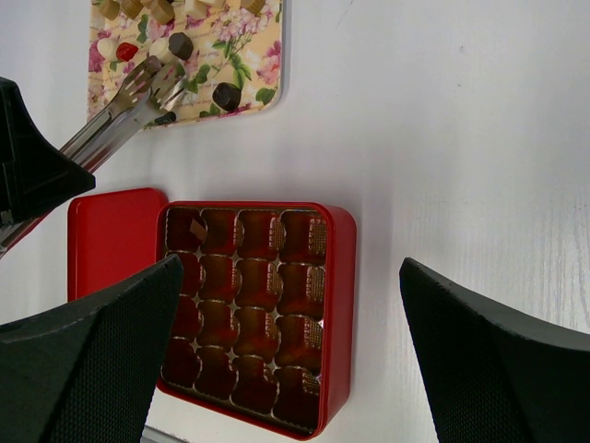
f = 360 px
Which side of the flowered tray seen at (238, 43) is the red box seen at (120, 231) on in the image, left or right? Format: JSON

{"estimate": "left"}

From the camera's view, does the gripper sit left or right of the red sweet seen at (125, 51)? Format: JSON

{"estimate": "right"}

Looking at this image, if the gripper moves 20 centimeters forward, will the fingertips stop short of the flowered tray seen at (238, 43)? Format: JSON

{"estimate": true}

